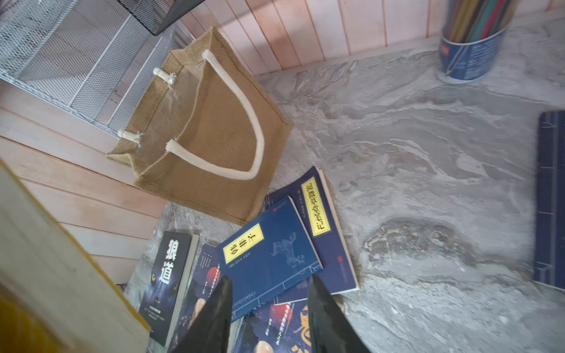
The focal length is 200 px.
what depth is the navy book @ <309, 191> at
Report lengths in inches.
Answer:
14.1 inches from the camera.
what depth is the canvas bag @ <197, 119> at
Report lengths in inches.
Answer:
10.4 inches from the camera.
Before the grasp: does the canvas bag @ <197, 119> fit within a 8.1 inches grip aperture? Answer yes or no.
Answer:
No.
